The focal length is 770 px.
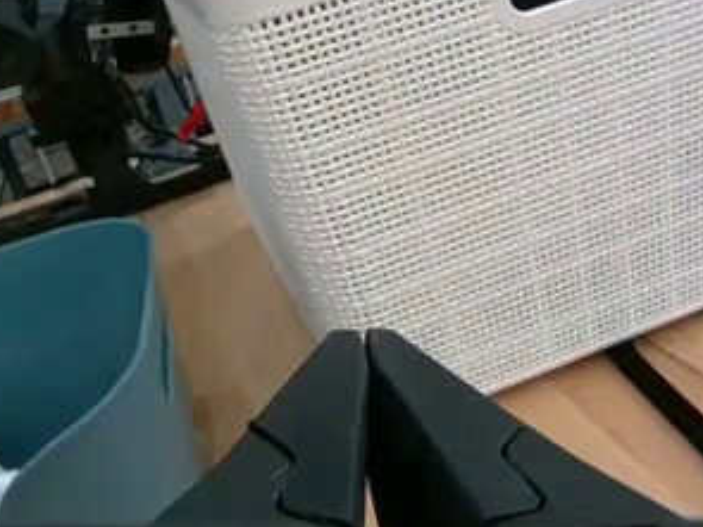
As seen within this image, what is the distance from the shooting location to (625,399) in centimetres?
34.7

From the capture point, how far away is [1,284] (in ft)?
1.182

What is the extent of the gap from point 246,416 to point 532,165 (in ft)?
0.647

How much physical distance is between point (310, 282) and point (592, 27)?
0.146 metres

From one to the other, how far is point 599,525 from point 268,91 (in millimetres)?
230

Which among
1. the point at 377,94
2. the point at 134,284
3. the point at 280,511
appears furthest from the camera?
the point at 134,284

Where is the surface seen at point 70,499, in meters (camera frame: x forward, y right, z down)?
(0.214, -0.079, 0.066)

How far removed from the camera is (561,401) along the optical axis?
1.162 feet

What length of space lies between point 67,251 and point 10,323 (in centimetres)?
4.7

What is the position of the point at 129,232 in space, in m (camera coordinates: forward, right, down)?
(0.344, -0.100, -0.014)

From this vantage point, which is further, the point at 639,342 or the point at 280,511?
the point at 639,342

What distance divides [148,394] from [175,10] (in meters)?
0.184

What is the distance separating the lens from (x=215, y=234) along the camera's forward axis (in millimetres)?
630

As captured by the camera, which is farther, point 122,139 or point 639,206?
point 122,139

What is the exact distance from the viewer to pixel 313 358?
0.095 meters

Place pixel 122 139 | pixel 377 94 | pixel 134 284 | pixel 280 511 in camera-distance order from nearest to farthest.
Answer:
pixel 280 511 → pixel 377 94 → pixel 134 284 → pixel 122 139

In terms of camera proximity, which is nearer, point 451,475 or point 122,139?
point 451,475

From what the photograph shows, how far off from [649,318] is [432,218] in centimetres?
13.2

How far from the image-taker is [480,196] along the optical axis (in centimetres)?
30.5

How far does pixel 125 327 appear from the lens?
36.9cm

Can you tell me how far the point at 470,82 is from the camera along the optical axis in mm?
282

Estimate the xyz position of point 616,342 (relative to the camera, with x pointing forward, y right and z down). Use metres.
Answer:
(0.366, 0.122, 0.036)

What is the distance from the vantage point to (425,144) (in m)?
0.287
